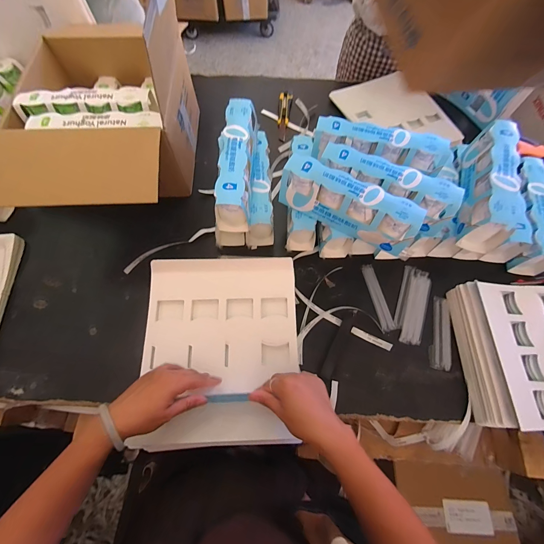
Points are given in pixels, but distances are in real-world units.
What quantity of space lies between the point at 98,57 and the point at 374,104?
0.76 m

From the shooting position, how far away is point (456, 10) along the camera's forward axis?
190mm

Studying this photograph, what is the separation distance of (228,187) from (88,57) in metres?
0.57

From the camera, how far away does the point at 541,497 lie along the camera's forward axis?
44.44 inches

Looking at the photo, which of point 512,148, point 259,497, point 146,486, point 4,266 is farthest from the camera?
point 4,266

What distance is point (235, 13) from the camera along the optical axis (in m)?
1.99

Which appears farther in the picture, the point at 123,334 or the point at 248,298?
the point at 123,334

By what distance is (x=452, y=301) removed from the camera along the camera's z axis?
0.61 metres

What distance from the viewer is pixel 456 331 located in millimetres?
601

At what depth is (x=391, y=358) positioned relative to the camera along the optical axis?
58.1 centimetres

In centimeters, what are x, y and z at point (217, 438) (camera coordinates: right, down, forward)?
(-8.8, 27.0, 47.0)

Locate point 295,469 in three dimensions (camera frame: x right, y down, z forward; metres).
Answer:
(0.039, 0.328, 0.480)

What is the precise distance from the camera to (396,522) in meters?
0.33

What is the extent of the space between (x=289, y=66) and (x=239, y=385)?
2409 millimetres

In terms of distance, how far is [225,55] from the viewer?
2.11 metres

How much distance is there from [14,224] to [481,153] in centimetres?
107.0

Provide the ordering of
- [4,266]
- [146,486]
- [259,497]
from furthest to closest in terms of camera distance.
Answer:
1. [4,266]
2. [146,486]
3. [259,497]

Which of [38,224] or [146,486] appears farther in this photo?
[38,224]

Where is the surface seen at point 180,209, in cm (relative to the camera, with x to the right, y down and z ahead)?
(-22.8, -15.7, 71.5)

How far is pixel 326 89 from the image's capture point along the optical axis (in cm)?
87.8

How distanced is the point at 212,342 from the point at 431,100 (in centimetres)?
92.3

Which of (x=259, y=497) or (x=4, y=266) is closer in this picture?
(x=259, y=497)

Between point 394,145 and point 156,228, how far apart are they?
1.850 ft
